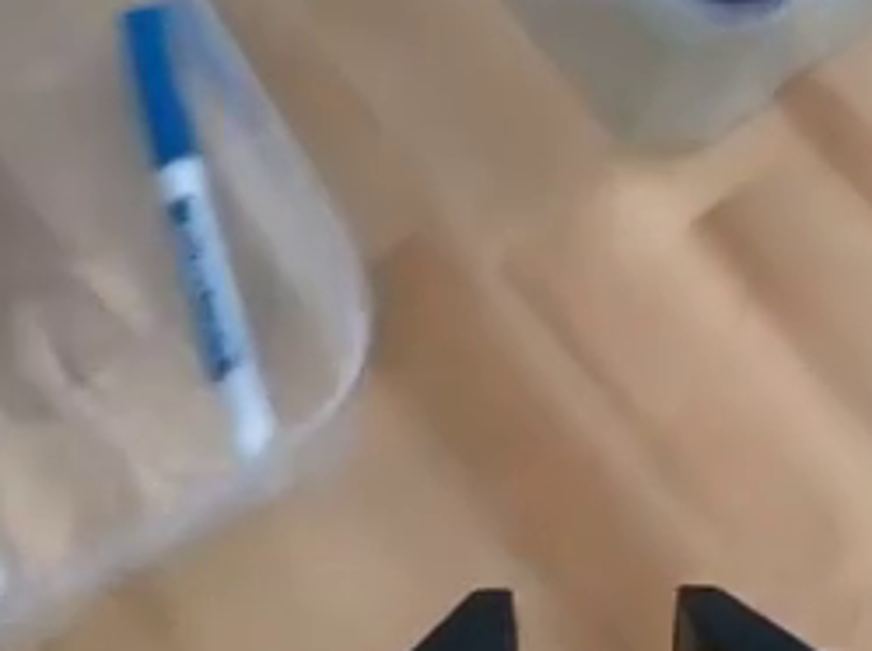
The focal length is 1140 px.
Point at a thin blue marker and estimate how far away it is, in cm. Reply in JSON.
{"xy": [183, 187], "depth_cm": 29.5}
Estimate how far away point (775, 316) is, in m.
0.30
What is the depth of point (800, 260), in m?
0.31
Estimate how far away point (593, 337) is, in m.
0.30
